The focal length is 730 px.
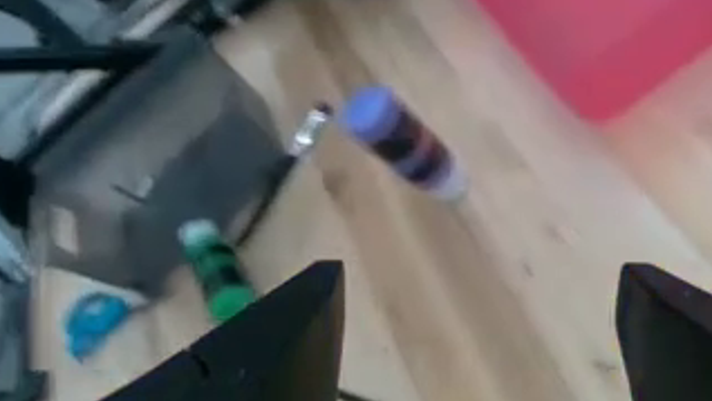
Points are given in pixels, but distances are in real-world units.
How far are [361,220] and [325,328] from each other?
428 millimetres

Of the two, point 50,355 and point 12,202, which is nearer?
point 50,355

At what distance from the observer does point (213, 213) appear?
0.602 meters

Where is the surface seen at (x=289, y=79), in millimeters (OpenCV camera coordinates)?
(-57, -108, 649)

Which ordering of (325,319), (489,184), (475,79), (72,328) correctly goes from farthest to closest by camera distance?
(72,328) > (475,79) > (489,184) > (325,319)

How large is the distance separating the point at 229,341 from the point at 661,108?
0.395 m

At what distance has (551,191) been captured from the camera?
436 millimetres

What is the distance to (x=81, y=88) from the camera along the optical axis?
2.765ft

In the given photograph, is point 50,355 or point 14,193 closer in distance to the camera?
point 50,355

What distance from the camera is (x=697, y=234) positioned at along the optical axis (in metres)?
0.371

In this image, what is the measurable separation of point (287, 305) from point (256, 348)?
0.012 metres

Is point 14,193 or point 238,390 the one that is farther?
point 14,193

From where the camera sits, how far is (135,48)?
74.6 centimetres

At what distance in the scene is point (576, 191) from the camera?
1.398 ft

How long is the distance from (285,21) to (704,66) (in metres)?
0.407

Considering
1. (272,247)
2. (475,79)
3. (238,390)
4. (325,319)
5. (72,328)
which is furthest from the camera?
(72,328)

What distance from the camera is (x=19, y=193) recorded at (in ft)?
2.681

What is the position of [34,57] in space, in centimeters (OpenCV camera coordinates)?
(-30.9, -14.0, 72.5)

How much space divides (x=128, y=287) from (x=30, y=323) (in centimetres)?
16.0

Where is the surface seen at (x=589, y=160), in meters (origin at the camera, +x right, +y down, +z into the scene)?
(0.142, -0.024, 0.430)

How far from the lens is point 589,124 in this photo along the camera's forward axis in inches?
17.39

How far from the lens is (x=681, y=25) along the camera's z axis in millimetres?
387

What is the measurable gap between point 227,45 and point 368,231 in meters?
0.318
